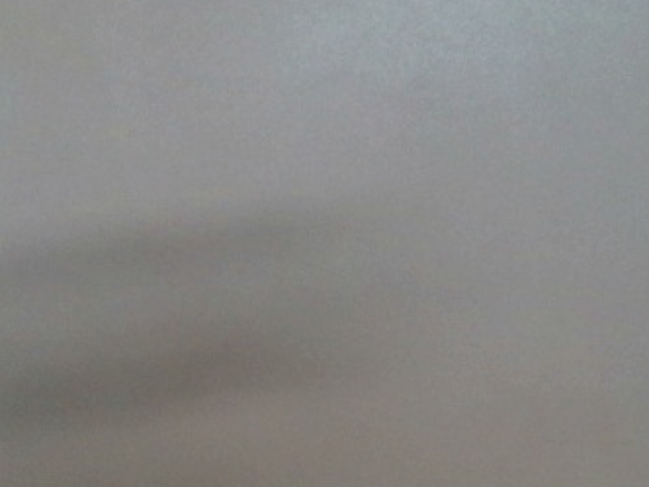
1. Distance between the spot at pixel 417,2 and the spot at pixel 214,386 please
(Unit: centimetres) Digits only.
33.0
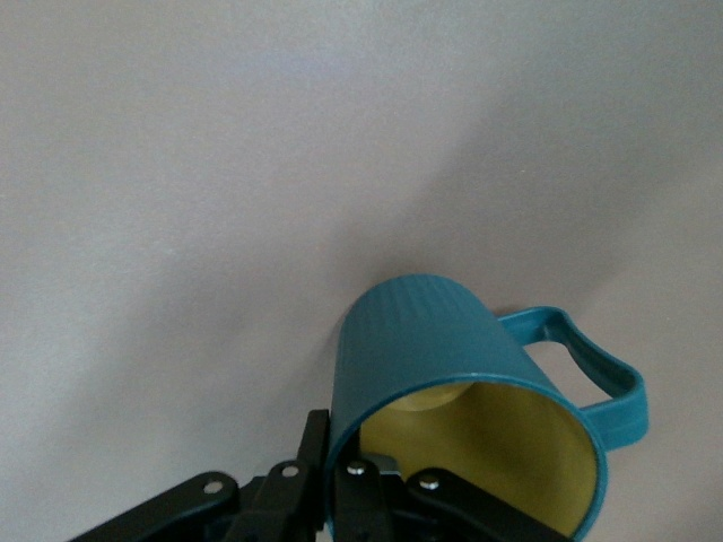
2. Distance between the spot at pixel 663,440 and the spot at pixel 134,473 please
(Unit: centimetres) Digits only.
30.3
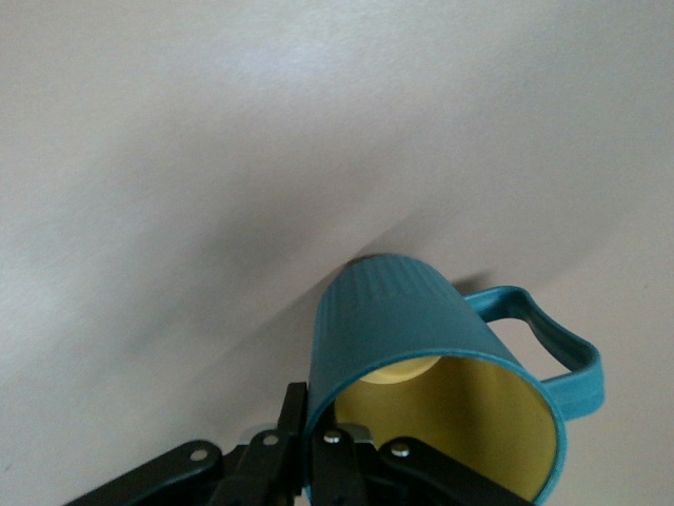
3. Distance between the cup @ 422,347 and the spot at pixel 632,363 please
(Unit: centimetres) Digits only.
22.0
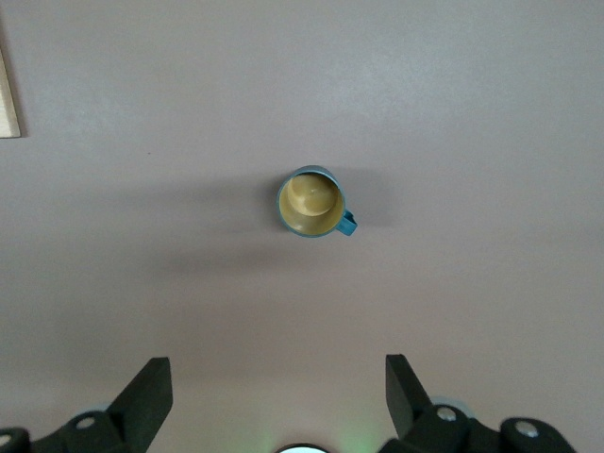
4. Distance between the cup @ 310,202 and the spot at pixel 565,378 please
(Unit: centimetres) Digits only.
50.9
